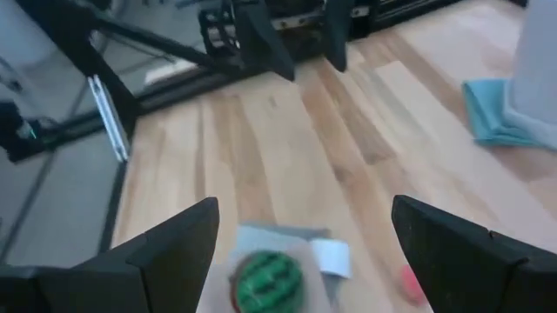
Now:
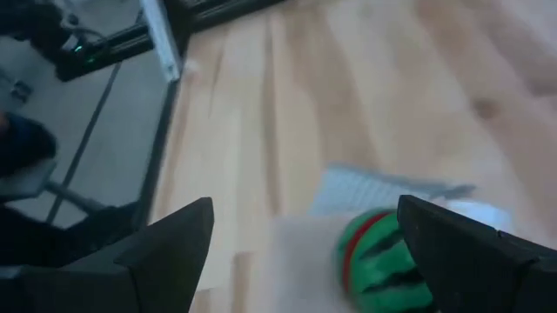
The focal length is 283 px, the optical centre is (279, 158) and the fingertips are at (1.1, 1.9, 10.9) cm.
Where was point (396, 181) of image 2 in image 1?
[285, 230]
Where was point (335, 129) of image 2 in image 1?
[247, 196]
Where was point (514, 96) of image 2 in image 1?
[357, 164]
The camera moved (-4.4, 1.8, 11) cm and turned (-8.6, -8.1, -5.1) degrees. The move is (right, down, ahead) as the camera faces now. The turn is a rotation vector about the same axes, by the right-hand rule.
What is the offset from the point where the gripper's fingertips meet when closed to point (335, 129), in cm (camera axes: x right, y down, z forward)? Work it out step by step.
Same point in image 1: (247, 196)
Lens distortion: small
Corrected for the turn = (247, 196) rotated by (8.6, 8.1, 5.1) degrees = (286, 152)
Disparity in x = 286 - 335 = -49 px
Pixels from centre = 286 - 279 = 7 px
Depth = (focal length · move right - pixels from centre · move ahead) / disparity = (283 · (-4.4) - 7 · 11) / (-49) = (-1245.2 - 77) / (-49) = -1322.2 / (-49) = 27.0 cm
Right of the camera = (x - centre x) · depth / focal length = (335 - 279) · 27.0 / 283 = 5.3 cm
Down from the camera = (y - centre y) · depth / focal length = (129 - 158) · 27.0 / 283 = -2.8 cm
Offset = (right, down, depth) - fingertips = (5.3, -2.8, 27.0) - (1.1, 1.9, 10.9) = (4.2, -4.7, 16.1) cm
Between the fingers? no
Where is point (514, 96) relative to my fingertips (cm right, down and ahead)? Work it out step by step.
Same point in image 1: (357, 164)
Lens distortion: small
Corrected for the turn = (357, 164) rotated by (8.6, 8.1, 5.1) degrees = (404, 130)
Disparity in x = 404 - 514 = -110 px
Pixels from centre = 404 - 279 = 125 px
Depth = (focal length · move right - pixels from centre · move ahead) / disparity = (283 · (-4.4) - 125 · 11) / (-110) = (-1245.2 - 1375) / (-110) = -2620.2 / (-110) = 23.8 cm
Right of the camera ≈ 20.0 cm
Down from the camera ≈ -5.4 cm
Offset = (right, down, depth) - fingertips = (20.0, -5.4, 23.8) - (1.1, 1.9, 10.9) = (18.9, -7.3, 12.9) cm
Between the fingers? no
